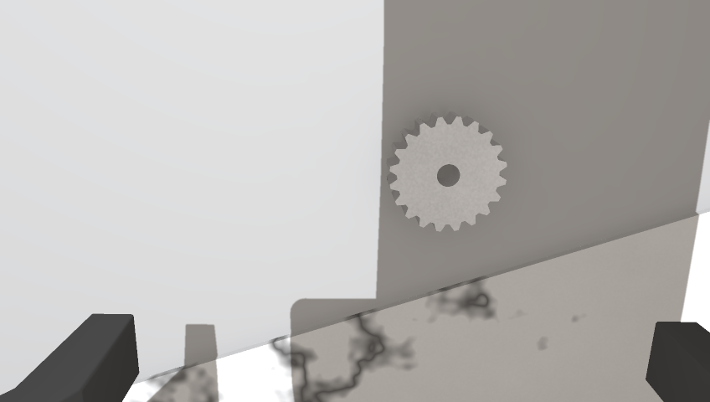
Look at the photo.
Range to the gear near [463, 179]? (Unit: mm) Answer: 168 mm
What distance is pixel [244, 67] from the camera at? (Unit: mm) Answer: 166 mm
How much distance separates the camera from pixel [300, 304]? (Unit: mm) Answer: 187 mm
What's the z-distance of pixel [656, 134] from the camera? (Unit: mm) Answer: 177 mm
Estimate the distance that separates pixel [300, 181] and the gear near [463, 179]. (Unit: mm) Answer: 47 mm
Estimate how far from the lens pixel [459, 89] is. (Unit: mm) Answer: 170 mm
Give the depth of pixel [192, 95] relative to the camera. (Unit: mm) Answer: 167 mm
